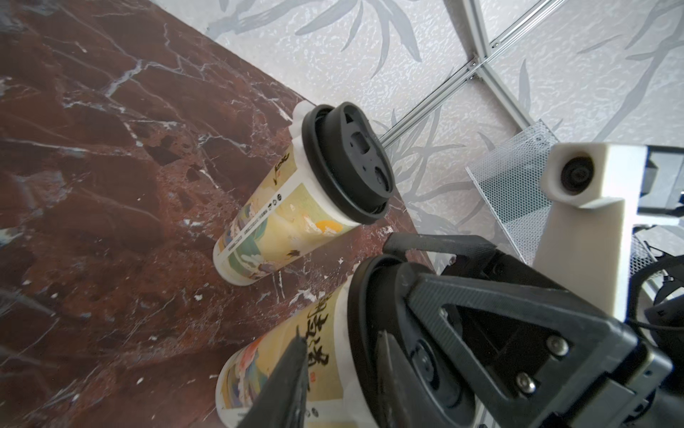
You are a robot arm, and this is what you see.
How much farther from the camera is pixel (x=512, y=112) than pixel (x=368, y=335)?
21.4 inches.

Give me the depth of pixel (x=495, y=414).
4.3 inches.

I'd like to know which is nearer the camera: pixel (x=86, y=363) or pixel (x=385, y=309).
Pixel (x=385, y=309).

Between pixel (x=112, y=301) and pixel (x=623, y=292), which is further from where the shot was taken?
Pixel (x=112, y=301).

